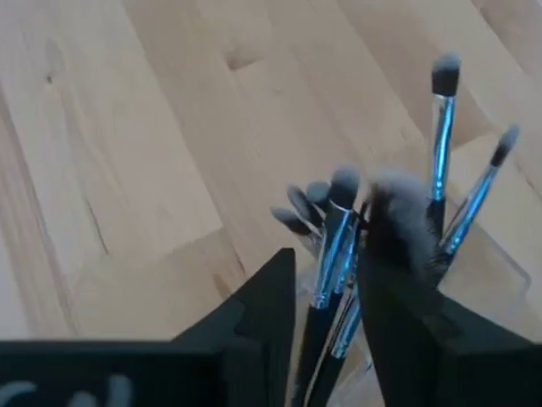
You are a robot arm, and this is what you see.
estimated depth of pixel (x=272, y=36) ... 10 inches
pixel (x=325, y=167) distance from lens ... 9 inches
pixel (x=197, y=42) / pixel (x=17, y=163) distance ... 5 inches
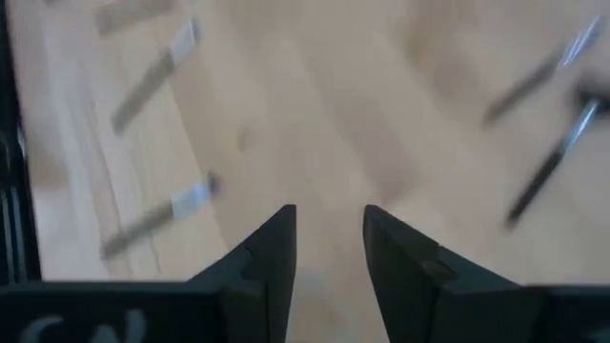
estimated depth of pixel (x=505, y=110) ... 11 inches
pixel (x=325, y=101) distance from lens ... 12 inches
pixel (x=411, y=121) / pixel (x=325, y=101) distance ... 3 inches
